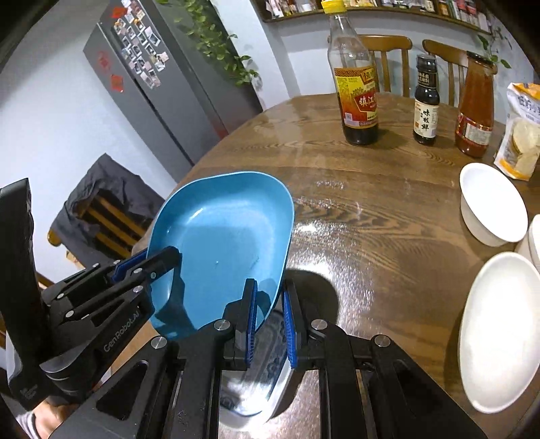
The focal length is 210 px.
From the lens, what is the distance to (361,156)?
294mm

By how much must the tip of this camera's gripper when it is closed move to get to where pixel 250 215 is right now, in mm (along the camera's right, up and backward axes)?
(-15, 48, -33)

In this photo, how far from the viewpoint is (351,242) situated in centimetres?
22.3

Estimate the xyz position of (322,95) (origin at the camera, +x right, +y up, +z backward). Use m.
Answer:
(0.151, 0.375, -0.476)

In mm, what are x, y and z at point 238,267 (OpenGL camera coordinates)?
(-22, -27, -148)

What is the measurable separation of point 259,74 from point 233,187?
130.6 centimetres

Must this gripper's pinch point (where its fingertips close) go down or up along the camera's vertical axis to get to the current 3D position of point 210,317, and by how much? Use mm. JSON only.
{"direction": "down", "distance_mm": 26}

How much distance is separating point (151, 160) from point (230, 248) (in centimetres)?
186.4

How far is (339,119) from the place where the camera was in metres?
0.377

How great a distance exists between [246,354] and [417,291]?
18.6 cm

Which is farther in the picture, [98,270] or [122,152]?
[122,152]

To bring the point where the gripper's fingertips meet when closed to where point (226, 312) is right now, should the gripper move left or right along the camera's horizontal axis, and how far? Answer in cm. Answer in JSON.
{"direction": "left", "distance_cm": 2.1}

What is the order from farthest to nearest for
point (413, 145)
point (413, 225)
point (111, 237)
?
point (111, 237), point (413, 145), point (413, 225)

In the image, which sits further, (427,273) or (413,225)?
(413,225)

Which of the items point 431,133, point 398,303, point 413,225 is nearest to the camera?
point 398,303

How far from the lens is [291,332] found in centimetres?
7.8

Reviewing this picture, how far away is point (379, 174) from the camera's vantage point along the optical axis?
262mm

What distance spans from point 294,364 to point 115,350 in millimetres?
87

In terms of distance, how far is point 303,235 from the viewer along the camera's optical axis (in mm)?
250

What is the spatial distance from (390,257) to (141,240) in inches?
16.72

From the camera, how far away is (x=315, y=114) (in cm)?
41.4

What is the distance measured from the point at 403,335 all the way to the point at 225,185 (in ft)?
0.702

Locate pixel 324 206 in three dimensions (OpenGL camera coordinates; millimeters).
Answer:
(74, 31, -263)

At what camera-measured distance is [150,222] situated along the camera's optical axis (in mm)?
866

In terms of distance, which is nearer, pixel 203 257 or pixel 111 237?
pixel 203 257

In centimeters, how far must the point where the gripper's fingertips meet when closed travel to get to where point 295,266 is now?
10.6

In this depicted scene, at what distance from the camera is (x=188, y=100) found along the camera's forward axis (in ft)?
3.005
